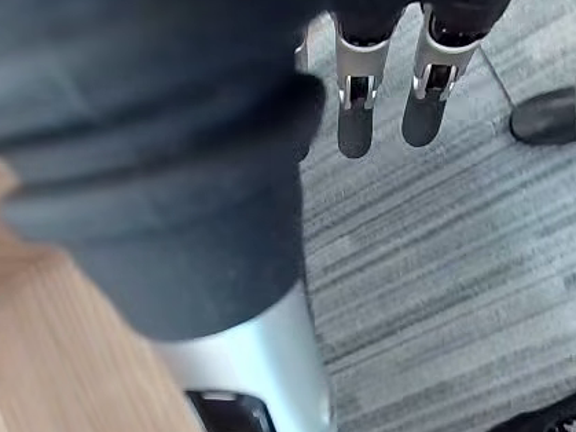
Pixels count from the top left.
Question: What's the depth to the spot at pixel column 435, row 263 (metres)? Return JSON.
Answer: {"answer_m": 0.566}

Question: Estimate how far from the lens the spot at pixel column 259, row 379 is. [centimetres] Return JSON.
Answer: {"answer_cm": 6.6}

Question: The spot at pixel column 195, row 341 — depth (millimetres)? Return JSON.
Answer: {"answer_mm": 61}

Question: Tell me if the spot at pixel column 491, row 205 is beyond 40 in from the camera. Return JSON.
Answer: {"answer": false}

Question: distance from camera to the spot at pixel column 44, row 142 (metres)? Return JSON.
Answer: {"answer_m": 0.047}

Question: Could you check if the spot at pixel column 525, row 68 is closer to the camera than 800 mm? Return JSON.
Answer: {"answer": true}

